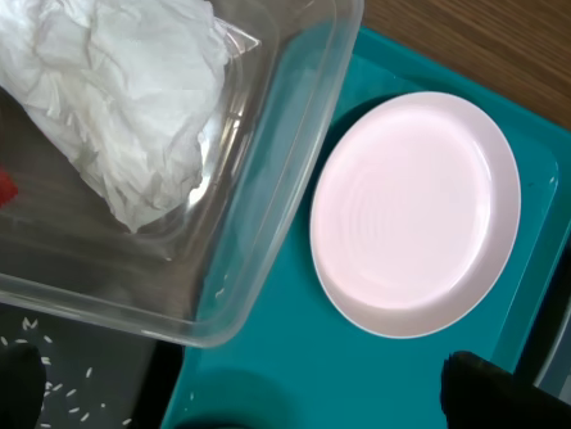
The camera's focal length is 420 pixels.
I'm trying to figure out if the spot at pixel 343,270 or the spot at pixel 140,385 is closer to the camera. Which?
The spot at pixel 140,385 is closest.

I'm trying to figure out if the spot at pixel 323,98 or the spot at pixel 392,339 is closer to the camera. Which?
The spot at pixel 323,98 is closest.

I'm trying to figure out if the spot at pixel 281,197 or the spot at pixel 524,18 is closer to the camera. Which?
The spot at pixel 281,197 is closest.

